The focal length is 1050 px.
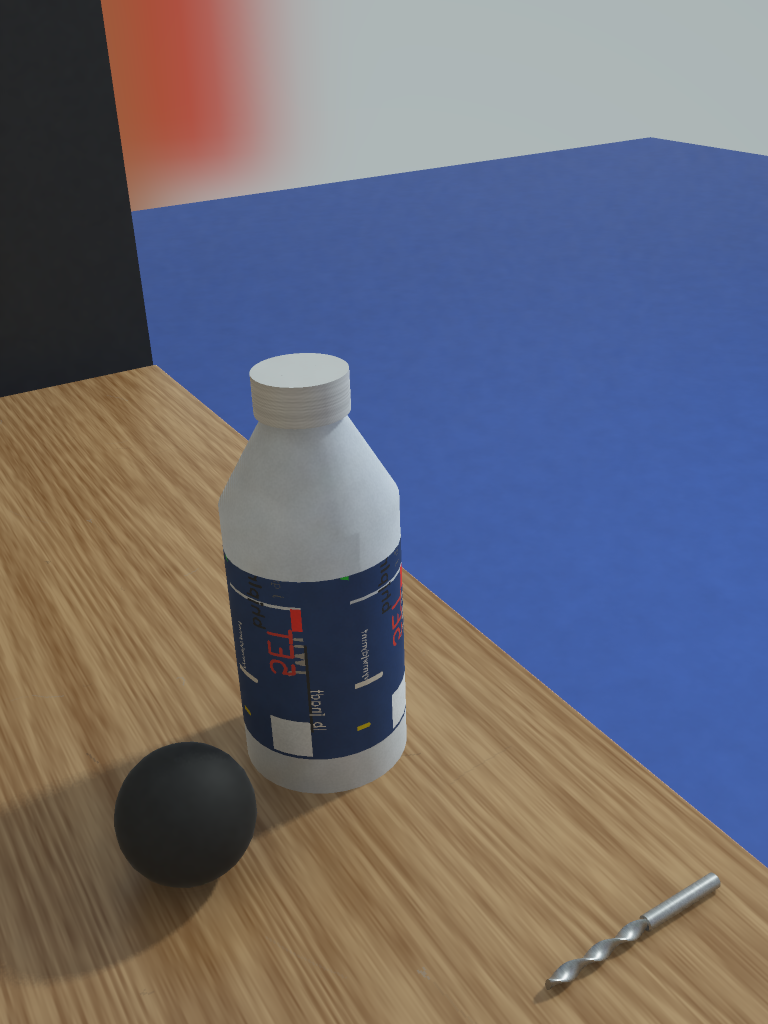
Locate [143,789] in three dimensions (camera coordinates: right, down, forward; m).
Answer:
(-0.070, 0.081, 0.304)

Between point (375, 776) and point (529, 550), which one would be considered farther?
point (529, 550)

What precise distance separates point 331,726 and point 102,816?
0.273 feet

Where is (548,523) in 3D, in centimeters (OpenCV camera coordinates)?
(31.6, 2.2, 200.9)

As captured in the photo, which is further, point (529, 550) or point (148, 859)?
point (529, 550)

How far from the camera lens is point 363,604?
326 millimetres

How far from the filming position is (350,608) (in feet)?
1.063

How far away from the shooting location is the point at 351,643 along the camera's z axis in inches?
12.99

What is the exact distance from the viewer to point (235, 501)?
0.320 metres

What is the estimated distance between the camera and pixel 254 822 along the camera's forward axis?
31.7 centimetres

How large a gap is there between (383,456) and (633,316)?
1.198 metres

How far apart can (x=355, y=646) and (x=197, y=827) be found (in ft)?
0.238

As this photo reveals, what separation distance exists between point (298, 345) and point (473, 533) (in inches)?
47.43

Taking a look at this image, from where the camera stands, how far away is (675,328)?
3.011m

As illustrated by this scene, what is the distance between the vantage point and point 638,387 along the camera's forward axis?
261.6 cm

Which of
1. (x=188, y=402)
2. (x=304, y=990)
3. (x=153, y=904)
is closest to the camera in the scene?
(x=304, y=990)

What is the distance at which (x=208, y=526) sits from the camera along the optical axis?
52.8 cm
